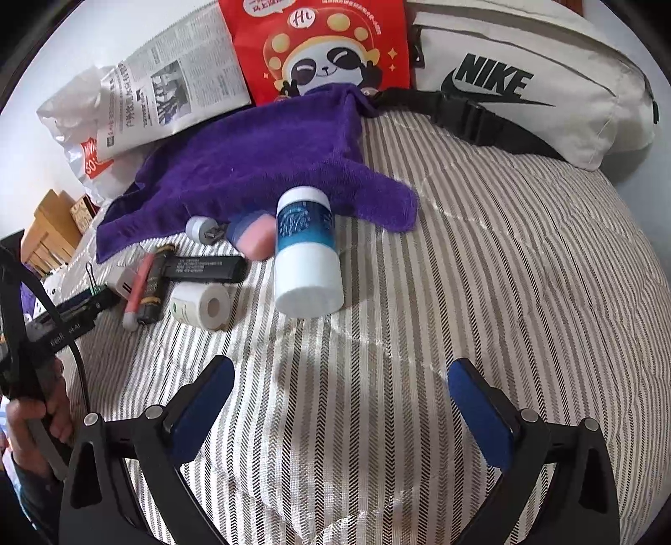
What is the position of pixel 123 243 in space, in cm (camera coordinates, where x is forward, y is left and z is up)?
(23.5, 27.2, 5.3)

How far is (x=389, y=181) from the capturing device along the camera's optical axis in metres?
0.157

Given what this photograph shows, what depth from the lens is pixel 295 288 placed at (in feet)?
0.386

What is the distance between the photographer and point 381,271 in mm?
152

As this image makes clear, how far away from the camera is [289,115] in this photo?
0.288 m

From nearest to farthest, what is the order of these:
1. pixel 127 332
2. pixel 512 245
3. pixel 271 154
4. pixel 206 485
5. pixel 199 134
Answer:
pixel 206 485
pixel 512 245
pixel 127 332
pixel 271 154
pixel 199 134

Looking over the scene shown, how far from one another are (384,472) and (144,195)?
412mm

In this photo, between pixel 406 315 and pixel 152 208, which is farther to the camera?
pixel 152 208

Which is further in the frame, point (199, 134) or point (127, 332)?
point (199, 134)

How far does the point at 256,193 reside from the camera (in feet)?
0.586

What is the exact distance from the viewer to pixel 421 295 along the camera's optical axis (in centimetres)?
13.9

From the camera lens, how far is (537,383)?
0.325 feet

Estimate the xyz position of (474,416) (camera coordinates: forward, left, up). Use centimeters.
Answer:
(7.8, -5.0, -4.9)

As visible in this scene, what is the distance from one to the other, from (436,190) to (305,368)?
161 millimetres

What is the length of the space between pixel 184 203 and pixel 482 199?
0.813ft

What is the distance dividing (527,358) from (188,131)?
0.491 metres

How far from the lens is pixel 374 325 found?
0.444 feet

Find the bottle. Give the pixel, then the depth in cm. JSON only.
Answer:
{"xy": [308, 255], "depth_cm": 12.5}
